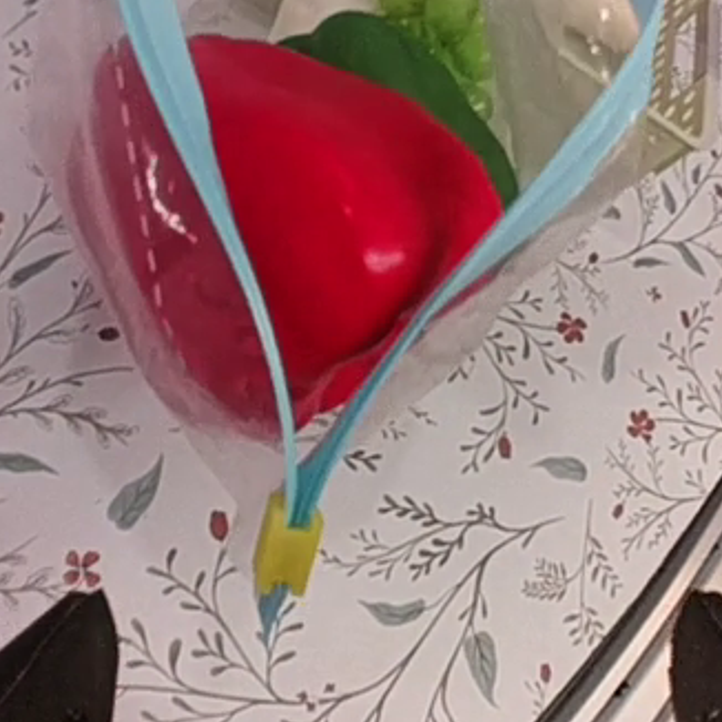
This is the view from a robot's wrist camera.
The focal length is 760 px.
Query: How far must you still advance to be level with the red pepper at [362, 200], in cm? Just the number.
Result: 5.2
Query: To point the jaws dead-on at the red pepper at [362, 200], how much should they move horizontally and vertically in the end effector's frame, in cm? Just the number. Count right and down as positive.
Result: [-0.5, -4.2]
